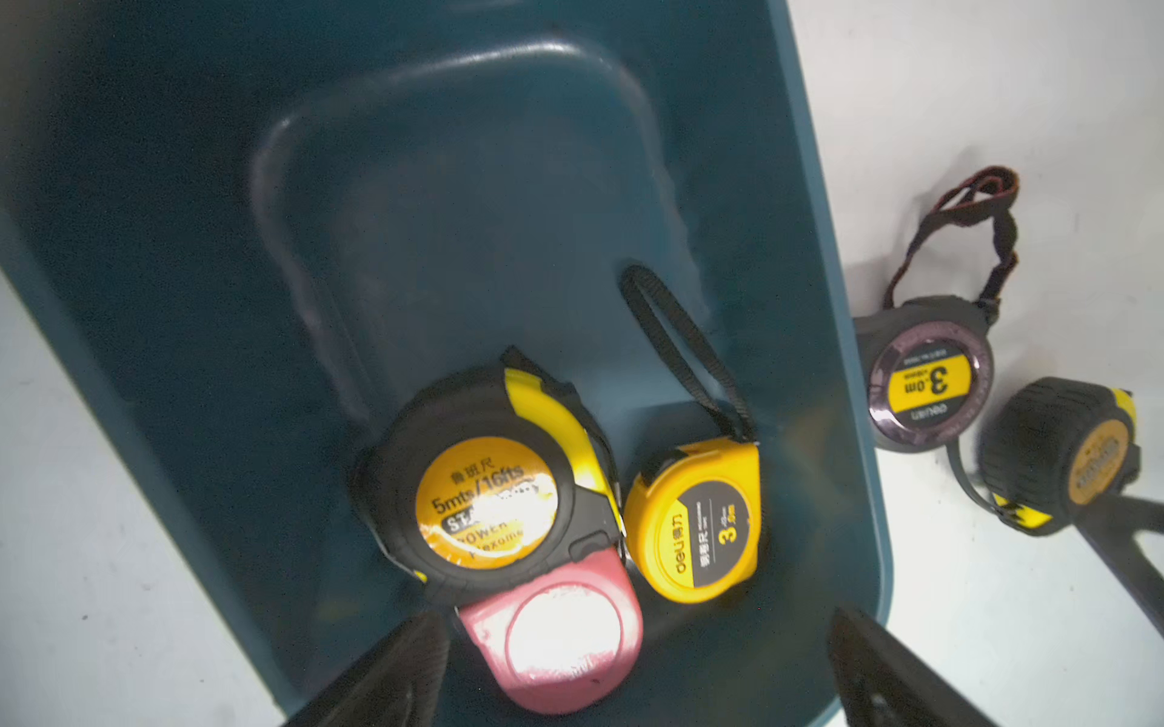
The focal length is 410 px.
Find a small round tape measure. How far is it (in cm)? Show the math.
Location: (482, 491)
Endpoints: (375, 534), (599, 429)
Apparent size = sqrt((599 - 375)^2 + (534 - 429)^2) = 247 px
Real size: about 8.6 cm
Distance = focal length * real size / apparent size = 410 * 8.6 / 247 = 14.3 cm
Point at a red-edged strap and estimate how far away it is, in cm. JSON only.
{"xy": [996, 183], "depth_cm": 19.0}
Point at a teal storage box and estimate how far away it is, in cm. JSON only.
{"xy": [321, 198], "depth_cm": 14.0}
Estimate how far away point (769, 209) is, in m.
0.128
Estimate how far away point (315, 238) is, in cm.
14.1
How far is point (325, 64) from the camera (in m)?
0.130
